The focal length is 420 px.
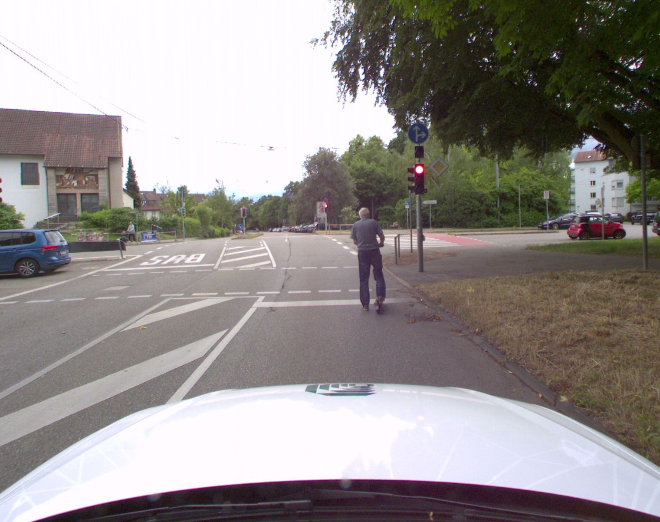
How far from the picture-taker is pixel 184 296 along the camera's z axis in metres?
9.16

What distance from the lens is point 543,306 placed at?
18.8 ft

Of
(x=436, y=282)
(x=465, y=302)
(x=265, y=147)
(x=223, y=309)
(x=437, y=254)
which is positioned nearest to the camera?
(x=465, y=302)

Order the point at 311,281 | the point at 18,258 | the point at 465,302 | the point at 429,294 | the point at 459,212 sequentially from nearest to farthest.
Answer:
the point at 465,302, the point at 429,294, the point at 311,281, the point at 18,258, the point at 459,212

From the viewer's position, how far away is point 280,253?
19.9 meters

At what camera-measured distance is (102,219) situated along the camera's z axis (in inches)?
1487

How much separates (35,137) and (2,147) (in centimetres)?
336

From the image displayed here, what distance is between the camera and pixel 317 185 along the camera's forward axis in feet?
171

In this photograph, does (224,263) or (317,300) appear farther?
(224,263)

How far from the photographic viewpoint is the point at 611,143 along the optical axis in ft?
47.1

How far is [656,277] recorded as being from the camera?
299 inches

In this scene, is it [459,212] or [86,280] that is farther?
[459,212]

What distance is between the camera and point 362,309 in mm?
7626

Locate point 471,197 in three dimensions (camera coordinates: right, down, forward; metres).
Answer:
(14.22, -6.30, 41.83)

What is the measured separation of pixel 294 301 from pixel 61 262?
10.6 metres

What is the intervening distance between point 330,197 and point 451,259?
3713cm

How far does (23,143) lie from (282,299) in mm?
46120

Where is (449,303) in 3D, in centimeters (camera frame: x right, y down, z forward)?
(193, 67, 686)

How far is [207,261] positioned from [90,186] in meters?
33.0

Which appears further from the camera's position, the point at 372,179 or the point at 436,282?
the point at 372,179

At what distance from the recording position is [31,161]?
4165cm

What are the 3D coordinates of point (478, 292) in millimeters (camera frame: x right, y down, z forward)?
(2552, 518, 7274)

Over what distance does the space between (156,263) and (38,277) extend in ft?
13.4
